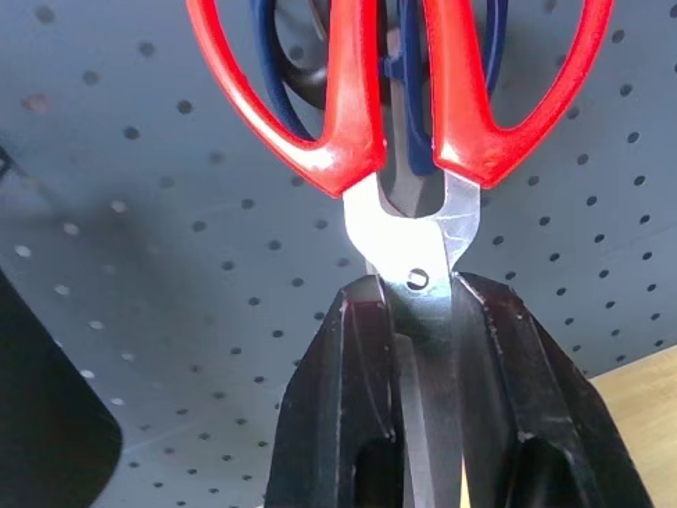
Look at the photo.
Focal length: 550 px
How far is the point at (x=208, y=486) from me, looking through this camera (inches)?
13.9in

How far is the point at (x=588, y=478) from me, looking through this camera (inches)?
2.3in

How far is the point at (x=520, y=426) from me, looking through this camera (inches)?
2.5in

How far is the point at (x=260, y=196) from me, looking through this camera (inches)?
9.3in

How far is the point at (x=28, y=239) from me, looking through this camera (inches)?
9.5in

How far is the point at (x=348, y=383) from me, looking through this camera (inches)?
2.7in

